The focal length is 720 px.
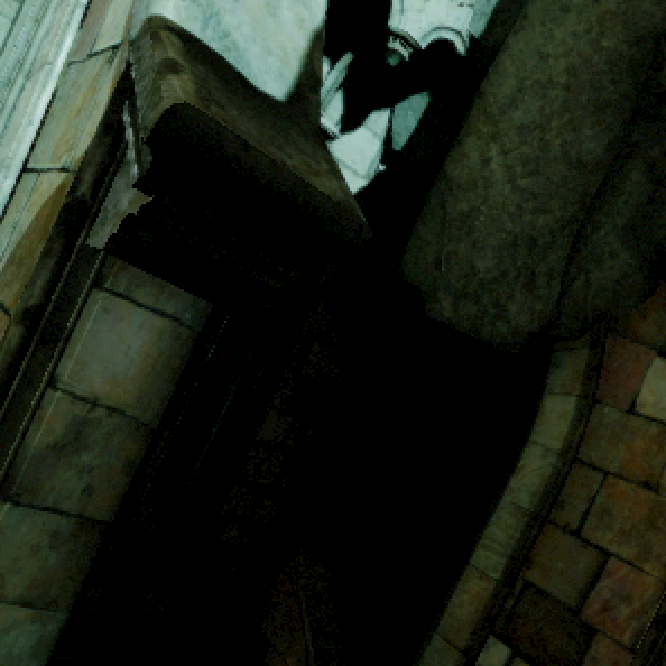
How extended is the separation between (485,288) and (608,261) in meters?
1.29

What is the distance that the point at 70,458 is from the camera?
275cm

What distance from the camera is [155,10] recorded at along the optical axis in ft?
9.08

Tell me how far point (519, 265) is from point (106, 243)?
627 cm

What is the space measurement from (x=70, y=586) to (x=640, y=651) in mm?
5234

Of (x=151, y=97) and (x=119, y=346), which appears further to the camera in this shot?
(x=119, y=346)

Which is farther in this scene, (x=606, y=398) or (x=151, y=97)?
(x=606, y=398)

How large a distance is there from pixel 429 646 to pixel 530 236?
4.61m

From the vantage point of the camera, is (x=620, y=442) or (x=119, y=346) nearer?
(x=119, y=346)

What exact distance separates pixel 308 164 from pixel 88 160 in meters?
0.85

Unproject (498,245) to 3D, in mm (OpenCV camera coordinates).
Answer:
(1819, -920, 8207)

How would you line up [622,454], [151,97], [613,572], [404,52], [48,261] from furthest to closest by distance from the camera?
[404,52] > [622,454] > [613,572] > [48,261] > [151,97]

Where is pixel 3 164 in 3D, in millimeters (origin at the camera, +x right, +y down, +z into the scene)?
(-1884, -938, 4091)

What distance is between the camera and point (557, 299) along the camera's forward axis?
26.1 feet

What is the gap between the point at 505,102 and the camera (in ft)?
26.9

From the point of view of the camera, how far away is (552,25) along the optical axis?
8028mm

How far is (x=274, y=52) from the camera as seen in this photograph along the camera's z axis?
10.6ft

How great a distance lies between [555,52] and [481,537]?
5214 millimetres

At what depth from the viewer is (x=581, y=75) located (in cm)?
797

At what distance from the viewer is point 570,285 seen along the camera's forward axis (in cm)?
780

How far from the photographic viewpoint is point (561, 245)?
7.99 metres

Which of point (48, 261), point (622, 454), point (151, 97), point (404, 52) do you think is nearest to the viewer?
point (151, 97)

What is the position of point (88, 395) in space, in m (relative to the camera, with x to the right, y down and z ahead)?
(-0.96, 0.26, 2.74)
